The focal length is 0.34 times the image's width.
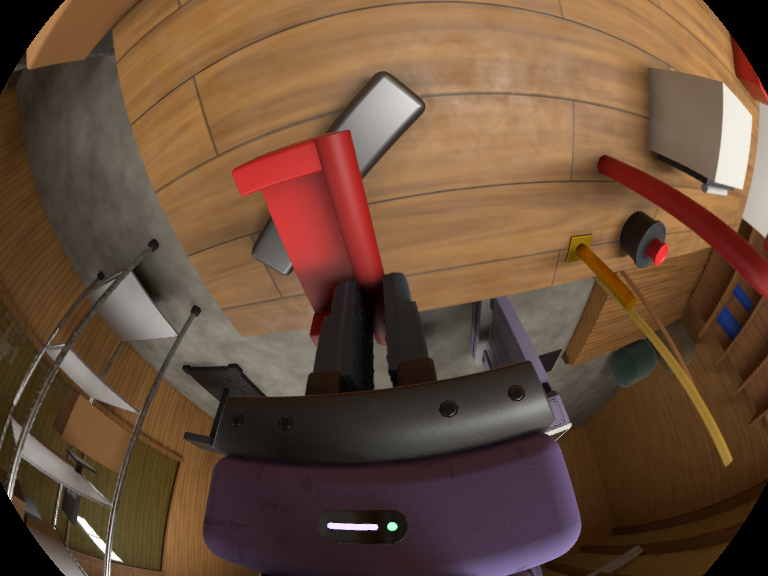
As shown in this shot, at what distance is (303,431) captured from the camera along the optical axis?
0.06 m

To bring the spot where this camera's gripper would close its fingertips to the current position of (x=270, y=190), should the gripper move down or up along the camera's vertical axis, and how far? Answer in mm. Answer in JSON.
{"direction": "up", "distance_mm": 56}

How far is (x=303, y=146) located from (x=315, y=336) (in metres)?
0.10

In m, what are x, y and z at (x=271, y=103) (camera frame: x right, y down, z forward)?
(-0.138, -0.226, 0.240)

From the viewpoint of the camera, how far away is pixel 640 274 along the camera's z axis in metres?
1.20

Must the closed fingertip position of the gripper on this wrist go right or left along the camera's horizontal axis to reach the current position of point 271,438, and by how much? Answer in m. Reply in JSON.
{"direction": "left", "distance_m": 0.027}

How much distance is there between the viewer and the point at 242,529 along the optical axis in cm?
3.6

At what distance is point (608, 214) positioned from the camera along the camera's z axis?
13.28 inches

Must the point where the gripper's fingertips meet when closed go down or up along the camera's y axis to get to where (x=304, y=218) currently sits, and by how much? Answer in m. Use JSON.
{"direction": "up", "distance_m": 0.043}

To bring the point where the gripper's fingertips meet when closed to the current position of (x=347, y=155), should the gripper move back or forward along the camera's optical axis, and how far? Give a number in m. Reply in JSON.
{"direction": "back", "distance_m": 0.049}

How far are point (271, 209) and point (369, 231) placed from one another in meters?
0.05

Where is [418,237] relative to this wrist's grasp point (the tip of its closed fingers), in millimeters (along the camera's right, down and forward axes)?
(54, -83, 239)

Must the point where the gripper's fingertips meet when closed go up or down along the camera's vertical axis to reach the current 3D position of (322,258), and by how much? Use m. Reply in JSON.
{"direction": "up", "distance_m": 0.025}

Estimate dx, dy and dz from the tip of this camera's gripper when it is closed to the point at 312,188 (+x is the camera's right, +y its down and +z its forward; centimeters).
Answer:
(-3.0, -5.5, -2.0)

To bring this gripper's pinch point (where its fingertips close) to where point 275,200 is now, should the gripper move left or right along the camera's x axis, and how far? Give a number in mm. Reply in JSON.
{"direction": "left", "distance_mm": 49}

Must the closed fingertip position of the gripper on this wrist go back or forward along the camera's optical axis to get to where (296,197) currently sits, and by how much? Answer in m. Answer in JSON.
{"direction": "back", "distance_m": 0.018}

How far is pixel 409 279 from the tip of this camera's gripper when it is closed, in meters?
0.29

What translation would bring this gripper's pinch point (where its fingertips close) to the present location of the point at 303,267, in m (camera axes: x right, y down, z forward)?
(-0.041, -0.020, 0.007)

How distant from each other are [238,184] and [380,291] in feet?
0.26

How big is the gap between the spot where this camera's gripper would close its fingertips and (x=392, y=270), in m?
0.28
